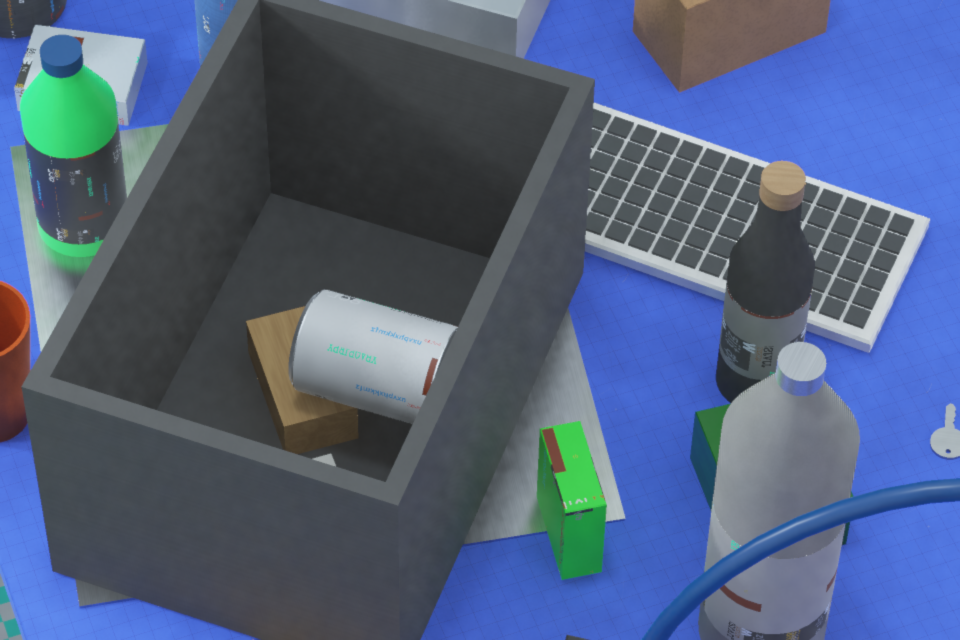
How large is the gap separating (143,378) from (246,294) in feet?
0.482

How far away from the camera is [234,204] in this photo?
7.981ft

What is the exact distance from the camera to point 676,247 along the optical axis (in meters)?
2.472

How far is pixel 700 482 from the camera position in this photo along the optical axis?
236.6 centimetres

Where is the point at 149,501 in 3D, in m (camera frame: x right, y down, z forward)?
(-0.218, 0.120, 2.193)

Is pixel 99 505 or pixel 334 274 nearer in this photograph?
pixel 99 505

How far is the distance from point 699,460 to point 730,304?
114 mm

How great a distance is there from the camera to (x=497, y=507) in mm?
2351

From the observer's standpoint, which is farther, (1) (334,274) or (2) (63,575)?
(1) (334,274)

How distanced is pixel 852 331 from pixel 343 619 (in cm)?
46.2

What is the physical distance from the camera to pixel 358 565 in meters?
2.160

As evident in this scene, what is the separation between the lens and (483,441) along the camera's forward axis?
2295 mm

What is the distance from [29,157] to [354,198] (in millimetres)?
245

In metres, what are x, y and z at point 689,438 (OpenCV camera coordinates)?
(0.151, 0.085, 2.392)

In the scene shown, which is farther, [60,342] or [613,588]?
[613,588]

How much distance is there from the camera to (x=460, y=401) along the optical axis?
217.9 cm

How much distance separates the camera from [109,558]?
2.271 metres
